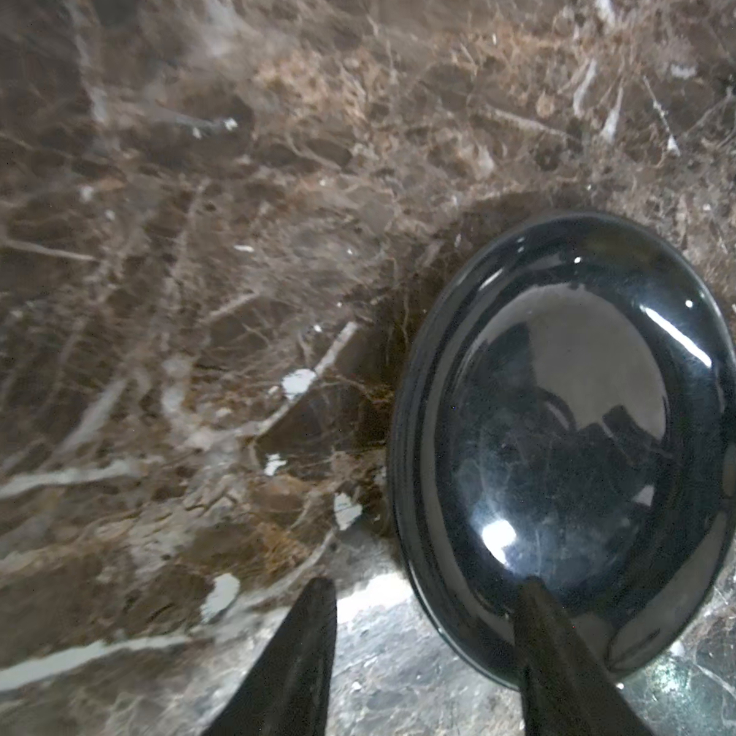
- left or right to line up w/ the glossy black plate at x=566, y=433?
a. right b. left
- a
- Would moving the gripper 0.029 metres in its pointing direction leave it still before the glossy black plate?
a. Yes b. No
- a
